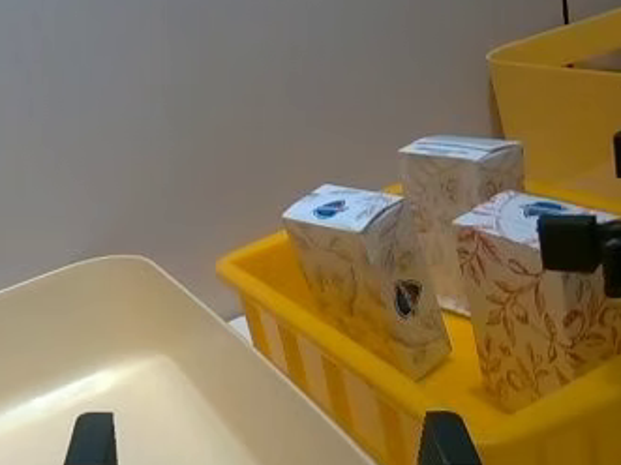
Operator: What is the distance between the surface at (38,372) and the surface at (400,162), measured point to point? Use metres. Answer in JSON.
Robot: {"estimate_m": 0.261}
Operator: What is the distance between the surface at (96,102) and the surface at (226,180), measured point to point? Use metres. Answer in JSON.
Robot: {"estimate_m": 0.101}
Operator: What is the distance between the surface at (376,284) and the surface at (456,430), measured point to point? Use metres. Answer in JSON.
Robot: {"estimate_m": 0.189}
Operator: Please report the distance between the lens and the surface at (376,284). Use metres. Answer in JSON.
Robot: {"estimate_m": 0.360}
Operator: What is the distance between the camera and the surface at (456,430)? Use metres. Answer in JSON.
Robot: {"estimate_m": 0.172}
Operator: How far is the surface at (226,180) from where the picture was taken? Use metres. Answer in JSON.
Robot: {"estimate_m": 0.504}
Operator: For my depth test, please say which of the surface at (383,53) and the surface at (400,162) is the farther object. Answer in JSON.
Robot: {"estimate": "surface at (383,53)"}
